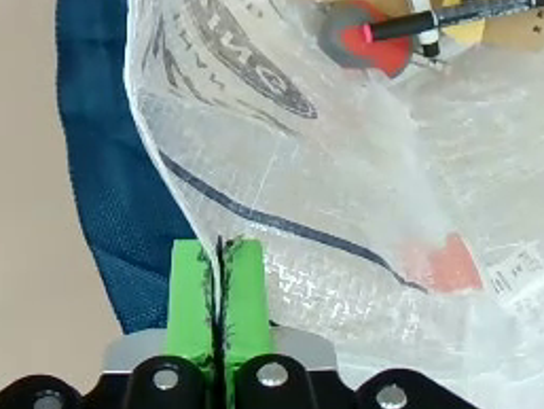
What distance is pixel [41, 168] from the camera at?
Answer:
about 40.8 centimeters
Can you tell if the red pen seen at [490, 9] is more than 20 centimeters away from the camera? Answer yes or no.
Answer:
yes
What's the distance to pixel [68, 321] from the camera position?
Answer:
about 44.6 centimeters
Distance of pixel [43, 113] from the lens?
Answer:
about 39.7 centimeters
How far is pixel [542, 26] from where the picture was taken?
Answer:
about 36.7 centimeters
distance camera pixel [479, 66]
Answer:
about 37.8 centimeters
